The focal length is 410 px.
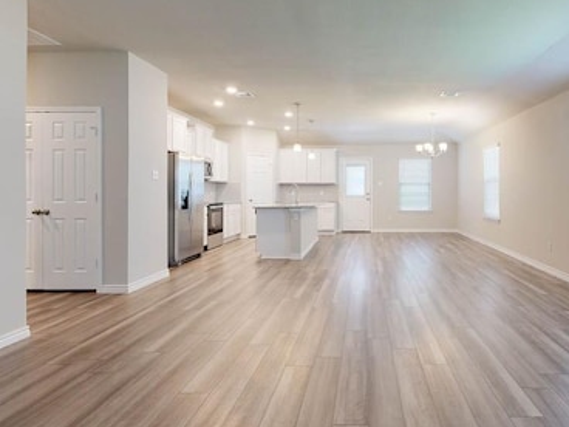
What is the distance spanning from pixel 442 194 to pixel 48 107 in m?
9.11

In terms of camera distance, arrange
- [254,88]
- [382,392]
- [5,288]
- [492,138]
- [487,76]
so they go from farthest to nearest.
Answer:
1. [492,138]
2. [254,88]
3. [487,76]
4. [5,288]
5. [382,392]

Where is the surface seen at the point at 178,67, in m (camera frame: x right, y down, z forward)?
(-1.23, -1.79, 5.23)

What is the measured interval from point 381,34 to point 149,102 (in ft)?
9.75

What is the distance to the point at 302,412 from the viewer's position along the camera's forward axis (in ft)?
7.18

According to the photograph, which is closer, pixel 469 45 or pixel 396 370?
pixel 396 370

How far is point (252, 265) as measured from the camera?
661 centimetres

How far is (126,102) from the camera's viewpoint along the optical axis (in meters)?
4.88

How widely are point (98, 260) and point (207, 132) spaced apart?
398 cm

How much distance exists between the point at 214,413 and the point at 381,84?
4.56 meters

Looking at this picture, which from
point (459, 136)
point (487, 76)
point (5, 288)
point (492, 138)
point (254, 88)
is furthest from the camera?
point (459, 136)

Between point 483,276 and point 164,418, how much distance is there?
14.3 feet

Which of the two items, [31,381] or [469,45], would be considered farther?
[469,45]

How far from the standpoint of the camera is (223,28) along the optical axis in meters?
3.86

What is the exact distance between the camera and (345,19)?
11.3ft

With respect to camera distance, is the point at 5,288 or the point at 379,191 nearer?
the point at 5,288

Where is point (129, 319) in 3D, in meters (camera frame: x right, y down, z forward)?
(-1.32, 0.92, 4.04)

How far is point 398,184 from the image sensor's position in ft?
36.7

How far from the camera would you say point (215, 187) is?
9598 millimetres

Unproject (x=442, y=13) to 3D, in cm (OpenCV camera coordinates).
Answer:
(133, -168, 319)

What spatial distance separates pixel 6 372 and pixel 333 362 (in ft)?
6.74

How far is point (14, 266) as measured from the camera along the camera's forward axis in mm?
3593

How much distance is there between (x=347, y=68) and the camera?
191 inches
